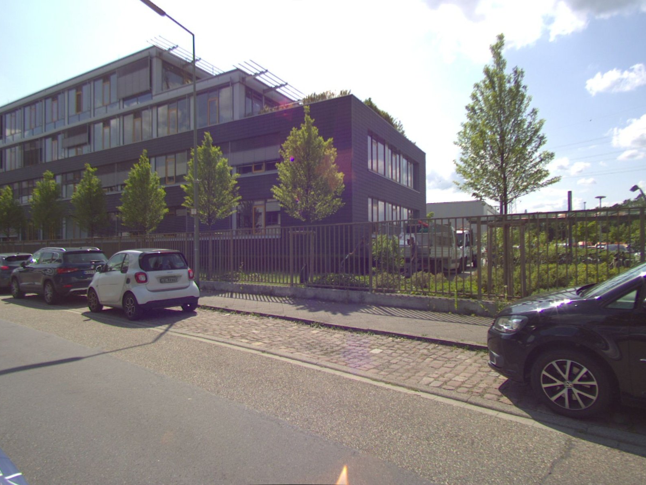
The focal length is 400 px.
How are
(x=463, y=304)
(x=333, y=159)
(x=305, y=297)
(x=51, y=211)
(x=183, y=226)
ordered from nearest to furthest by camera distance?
(x=463, y=304) < (x=305, y=297) < (x=333, y=159) < (x=51, y=211) < (x=183, y=226)

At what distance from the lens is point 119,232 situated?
103 ft

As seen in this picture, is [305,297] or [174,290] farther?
[305,297]

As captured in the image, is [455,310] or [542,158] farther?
[542,158]

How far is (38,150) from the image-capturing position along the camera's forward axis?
1463 inches

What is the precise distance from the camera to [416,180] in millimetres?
33795

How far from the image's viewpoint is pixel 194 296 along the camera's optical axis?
9.47m

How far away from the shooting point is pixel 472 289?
8779 millimetres

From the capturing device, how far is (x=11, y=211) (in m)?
25.8

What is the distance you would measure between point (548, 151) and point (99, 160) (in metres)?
33.6

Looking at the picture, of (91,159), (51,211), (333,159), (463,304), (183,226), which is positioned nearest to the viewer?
(463,304)

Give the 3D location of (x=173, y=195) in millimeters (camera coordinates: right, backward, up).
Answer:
(-10667, -28059, 3226)

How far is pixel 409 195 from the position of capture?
3133 cm

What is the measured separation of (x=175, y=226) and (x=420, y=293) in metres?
22.6

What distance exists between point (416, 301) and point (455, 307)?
0.83m

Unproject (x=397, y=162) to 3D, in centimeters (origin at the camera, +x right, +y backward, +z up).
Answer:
(543, -2979, 567)

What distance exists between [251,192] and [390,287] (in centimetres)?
1695

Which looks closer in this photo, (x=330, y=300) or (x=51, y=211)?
(x=330, y=300)

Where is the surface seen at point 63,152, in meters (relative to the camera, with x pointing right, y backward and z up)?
(-23.70, -35.49, 7.93)

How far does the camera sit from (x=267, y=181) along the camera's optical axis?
954 inches

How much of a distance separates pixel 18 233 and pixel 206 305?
2407 centimetres

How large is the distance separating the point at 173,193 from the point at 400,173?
1655cm

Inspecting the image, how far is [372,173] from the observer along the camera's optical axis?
2496 centimetres
